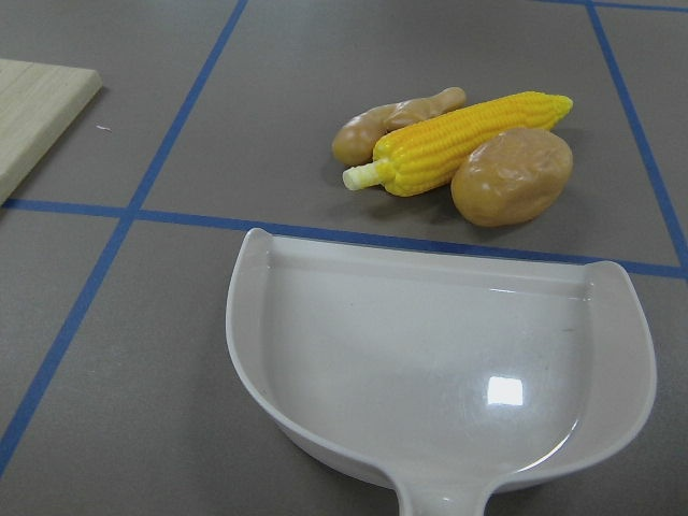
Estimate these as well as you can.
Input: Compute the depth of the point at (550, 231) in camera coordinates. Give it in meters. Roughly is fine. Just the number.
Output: 0.36
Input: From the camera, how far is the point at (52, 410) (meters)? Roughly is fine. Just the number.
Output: 0.28
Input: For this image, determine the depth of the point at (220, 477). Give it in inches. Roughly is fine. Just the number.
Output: 10
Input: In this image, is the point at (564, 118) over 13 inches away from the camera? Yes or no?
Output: yes
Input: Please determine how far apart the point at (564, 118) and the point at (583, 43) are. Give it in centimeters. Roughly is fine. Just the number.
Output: 14
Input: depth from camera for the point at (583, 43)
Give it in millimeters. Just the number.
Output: 517
